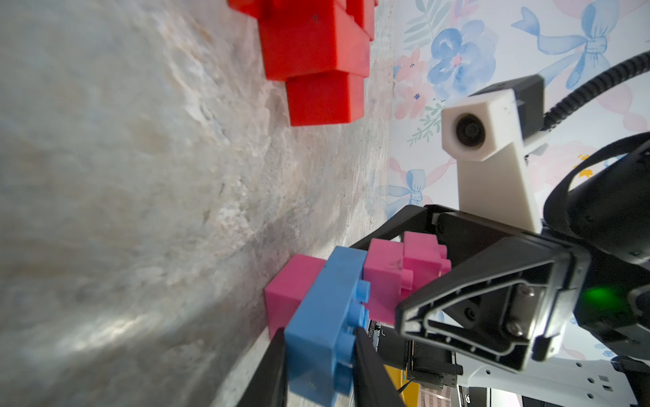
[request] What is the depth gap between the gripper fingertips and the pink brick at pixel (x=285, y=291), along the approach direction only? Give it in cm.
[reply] 1.1 cm.
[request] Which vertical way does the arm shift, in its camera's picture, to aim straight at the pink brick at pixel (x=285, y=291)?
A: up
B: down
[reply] A
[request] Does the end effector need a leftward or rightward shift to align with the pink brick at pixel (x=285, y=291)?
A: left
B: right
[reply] A
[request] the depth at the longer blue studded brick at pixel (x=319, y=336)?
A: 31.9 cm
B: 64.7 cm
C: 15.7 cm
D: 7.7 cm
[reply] D
